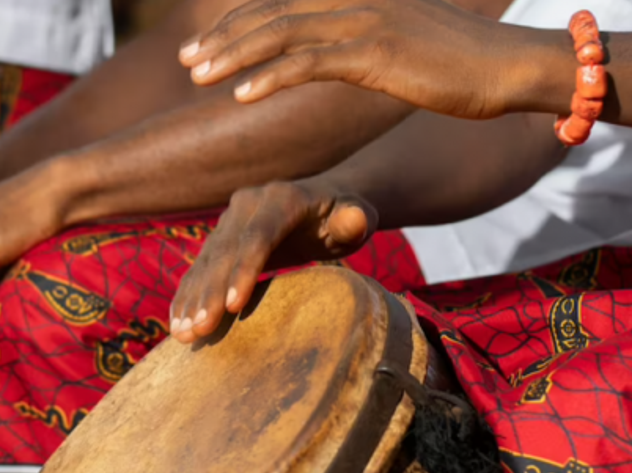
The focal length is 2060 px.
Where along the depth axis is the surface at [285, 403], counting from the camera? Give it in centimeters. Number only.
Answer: 94.6
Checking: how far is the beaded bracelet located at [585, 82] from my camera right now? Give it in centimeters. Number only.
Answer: 97.0
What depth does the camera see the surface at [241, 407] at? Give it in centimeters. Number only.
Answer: 97.1
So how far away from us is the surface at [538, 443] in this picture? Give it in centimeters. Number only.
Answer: 92.9
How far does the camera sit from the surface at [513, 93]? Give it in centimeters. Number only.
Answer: 97.0
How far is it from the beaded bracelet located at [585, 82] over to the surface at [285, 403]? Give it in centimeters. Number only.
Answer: 20.7
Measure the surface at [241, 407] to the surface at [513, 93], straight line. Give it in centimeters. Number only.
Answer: 19.5
